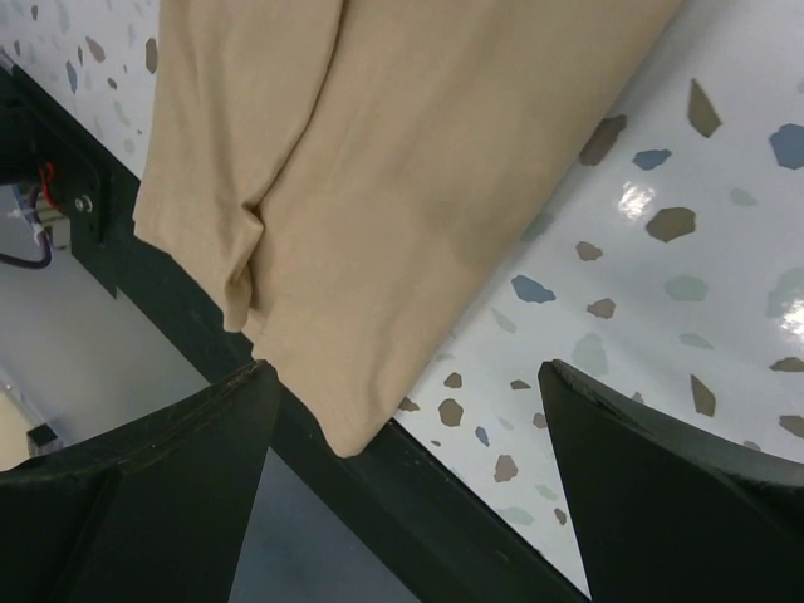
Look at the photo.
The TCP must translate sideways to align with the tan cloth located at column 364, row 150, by 2cm to the left.
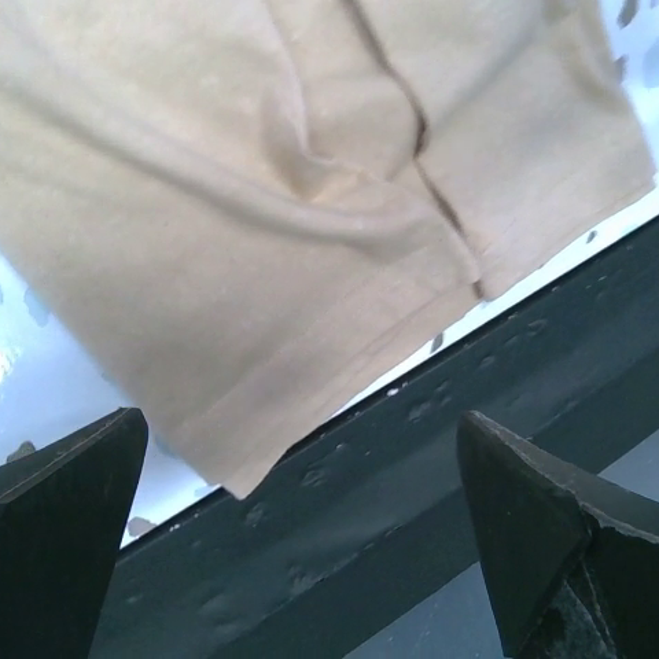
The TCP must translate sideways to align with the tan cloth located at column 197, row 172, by 3cm to the left.
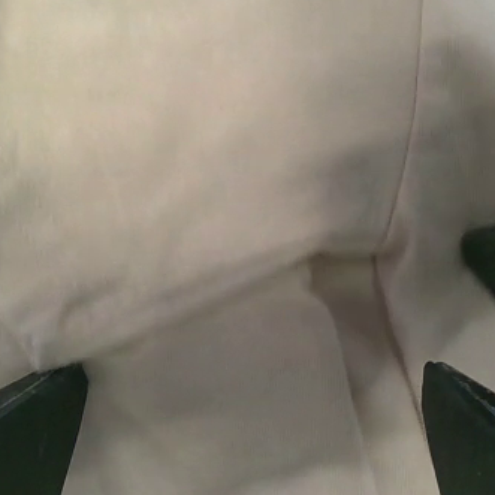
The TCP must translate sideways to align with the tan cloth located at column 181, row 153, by 2cm to the left.
